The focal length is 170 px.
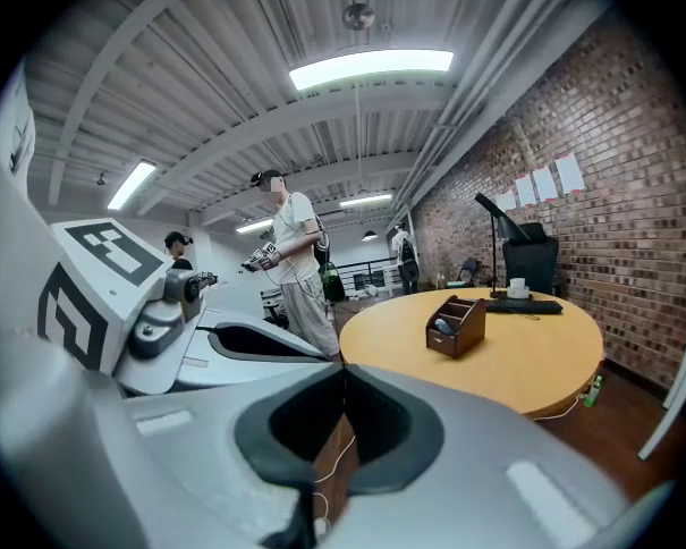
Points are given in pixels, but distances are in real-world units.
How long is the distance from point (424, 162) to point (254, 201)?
344.4 cm

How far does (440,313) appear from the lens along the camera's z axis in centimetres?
45.2

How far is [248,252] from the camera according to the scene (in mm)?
4885

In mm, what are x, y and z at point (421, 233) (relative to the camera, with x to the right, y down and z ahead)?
(2220, -1188, 4550)

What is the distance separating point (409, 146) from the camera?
2686 millimetres

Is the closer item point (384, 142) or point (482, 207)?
point (482, 207)

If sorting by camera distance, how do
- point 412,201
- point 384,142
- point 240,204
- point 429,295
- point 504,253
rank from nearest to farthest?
point 429,295, point 504,253, point 384,142, point 240,204, point 412,201

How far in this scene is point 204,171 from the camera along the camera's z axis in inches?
87.08

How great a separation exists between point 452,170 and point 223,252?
18.261ft

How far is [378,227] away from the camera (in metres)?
4.919

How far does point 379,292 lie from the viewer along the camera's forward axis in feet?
15.421

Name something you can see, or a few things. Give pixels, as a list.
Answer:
- ceiling lights [371, 68]

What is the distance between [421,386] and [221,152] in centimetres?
274.5

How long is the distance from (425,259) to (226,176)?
509.0 centimetres

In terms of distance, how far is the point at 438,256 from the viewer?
12.185 feet

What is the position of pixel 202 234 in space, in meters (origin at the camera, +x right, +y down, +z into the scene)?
(-3.451, -1.006, 3.487)

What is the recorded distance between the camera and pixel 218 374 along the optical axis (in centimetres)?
7.2

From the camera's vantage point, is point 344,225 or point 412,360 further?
point 344,225
